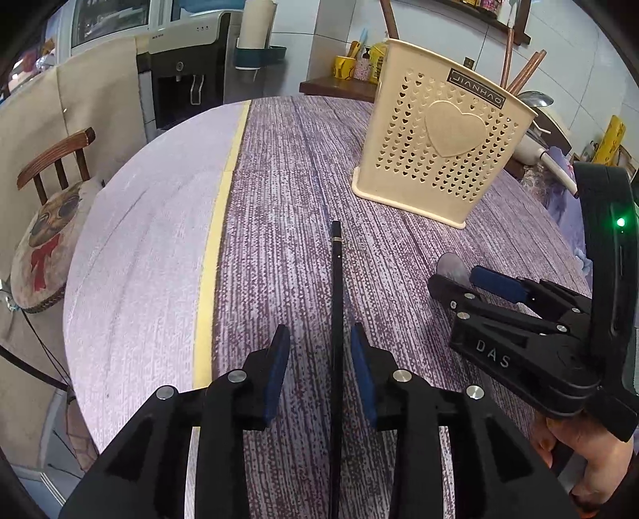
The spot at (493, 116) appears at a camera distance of 5.2in.
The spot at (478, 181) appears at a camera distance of 7.4in.
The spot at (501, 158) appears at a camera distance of 6.3in.
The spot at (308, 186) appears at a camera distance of 9.0in.
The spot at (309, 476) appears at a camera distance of 3.5in.
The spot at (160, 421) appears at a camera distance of 2.0in.
